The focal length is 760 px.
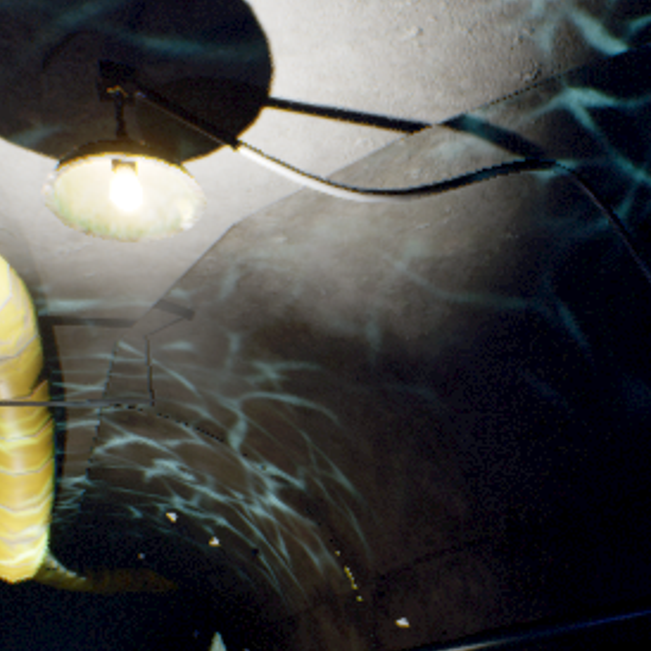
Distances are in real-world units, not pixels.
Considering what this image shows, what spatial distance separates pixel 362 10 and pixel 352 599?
15.1ft

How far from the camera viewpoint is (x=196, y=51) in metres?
2.90

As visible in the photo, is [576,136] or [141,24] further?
[576,136]

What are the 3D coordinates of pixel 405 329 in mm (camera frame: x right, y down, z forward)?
(472, 39, 4314)

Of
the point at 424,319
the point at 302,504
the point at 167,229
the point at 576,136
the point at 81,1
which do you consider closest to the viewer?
the point at 81,1

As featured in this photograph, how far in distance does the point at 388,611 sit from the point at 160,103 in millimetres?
3944

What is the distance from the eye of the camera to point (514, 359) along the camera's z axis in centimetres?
416

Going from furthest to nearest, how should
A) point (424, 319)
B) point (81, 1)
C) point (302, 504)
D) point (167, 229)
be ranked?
point (302, 504) > point (424, 319) > point (167, 229) > point (81, 1)

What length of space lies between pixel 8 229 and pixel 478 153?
2102 millimetres

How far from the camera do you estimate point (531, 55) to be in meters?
3.02

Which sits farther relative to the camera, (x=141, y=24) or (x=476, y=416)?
(x=476, y=416)

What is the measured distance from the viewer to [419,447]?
4.71 metres

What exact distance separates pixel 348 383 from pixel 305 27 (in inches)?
94.4

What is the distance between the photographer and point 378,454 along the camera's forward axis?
495 cm

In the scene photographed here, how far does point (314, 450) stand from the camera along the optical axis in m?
5.41

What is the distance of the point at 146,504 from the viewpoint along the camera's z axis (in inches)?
325

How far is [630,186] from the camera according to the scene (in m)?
3.58

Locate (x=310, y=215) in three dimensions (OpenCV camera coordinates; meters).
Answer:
(-0.04, -0.52, 3.96)

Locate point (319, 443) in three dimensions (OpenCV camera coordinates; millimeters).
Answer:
(-12, 836, 5295)

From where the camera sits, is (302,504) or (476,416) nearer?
(476,416)

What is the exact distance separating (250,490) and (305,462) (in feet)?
3.96

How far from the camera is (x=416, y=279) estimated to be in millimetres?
4116

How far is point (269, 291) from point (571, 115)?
1903mm
